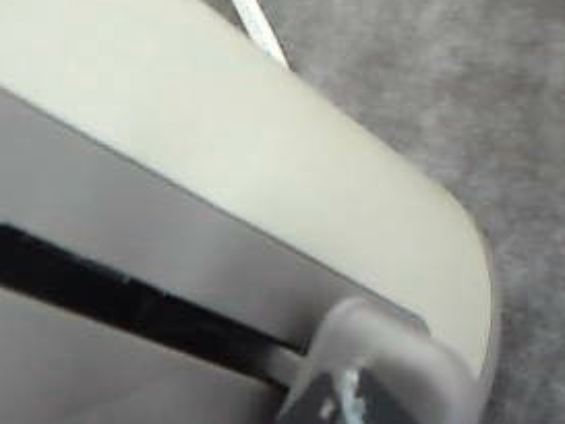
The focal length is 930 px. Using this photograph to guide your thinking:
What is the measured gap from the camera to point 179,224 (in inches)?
5.03

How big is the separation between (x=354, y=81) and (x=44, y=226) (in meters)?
0.182

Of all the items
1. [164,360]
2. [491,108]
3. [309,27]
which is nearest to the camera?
[164,360]

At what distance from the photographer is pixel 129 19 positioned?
0.128 meters

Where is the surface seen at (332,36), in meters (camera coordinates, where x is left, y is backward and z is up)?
(-0.016, -0.298, 0.056)

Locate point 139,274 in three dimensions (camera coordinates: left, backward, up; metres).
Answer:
(0.019, -0.124, -0.008)

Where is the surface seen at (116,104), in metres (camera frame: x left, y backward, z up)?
(0.021, -0.122, 0.014)

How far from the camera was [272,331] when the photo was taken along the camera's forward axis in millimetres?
143

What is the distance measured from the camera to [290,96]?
0.520 feet

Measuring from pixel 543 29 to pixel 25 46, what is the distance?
169mm

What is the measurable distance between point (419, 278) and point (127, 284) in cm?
6.6

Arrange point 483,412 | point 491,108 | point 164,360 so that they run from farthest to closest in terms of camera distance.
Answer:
point 491,108 → point 483,412 → point 164,360

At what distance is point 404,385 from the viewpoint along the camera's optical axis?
14.5 cm

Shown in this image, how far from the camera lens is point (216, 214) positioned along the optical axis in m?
0.132

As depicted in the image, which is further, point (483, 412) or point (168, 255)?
point (483, 412)

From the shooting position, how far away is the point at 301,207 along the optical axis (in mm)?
149

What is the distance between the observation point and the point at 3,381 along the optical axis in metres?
0.114

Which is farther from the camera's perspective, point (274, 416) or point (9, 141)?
point (274, 416)

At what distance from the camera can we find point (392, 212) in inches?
6.76

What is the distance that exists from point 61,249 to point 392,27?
0.186 m

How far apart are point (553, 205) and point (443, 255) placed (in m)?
0.054

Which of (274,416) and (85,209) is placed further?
(274,416)
